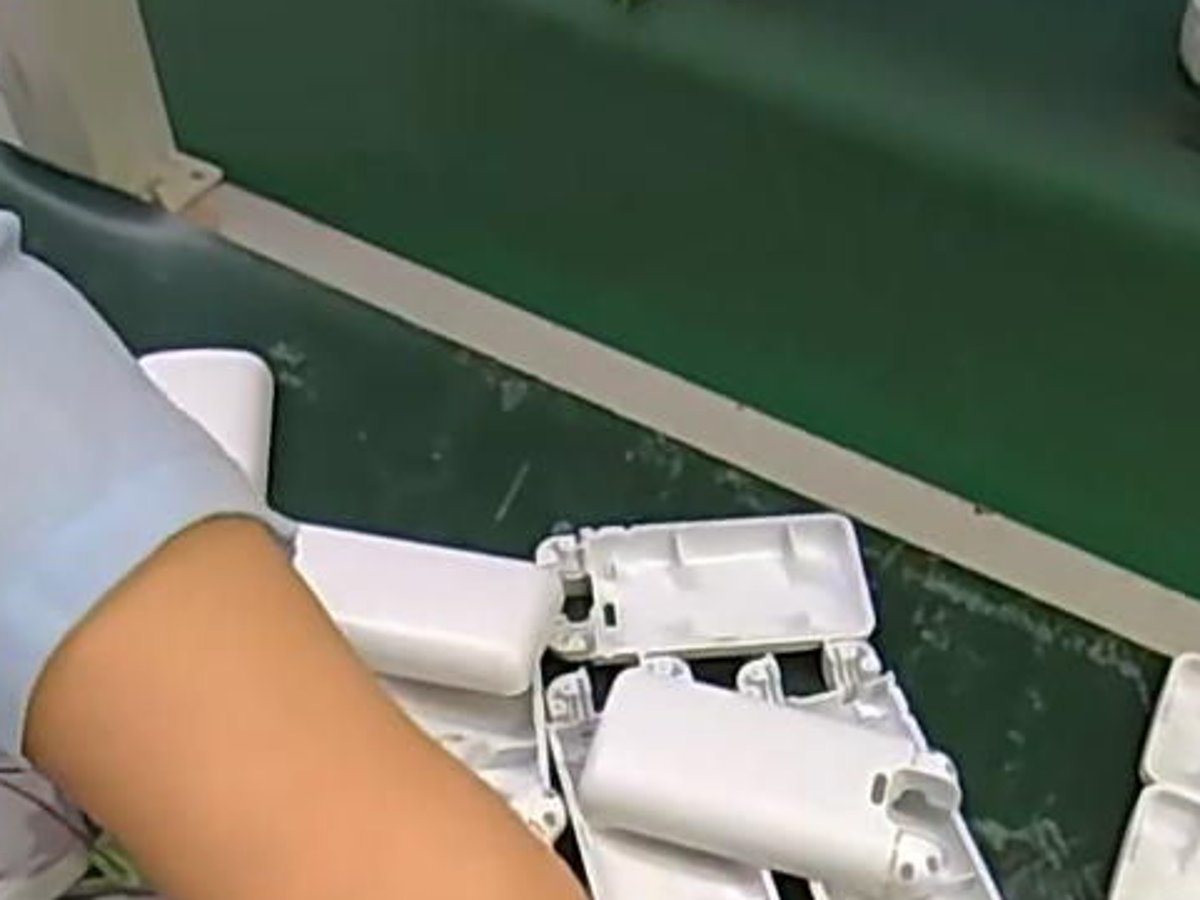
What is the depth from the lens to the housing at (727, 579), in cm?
42.8
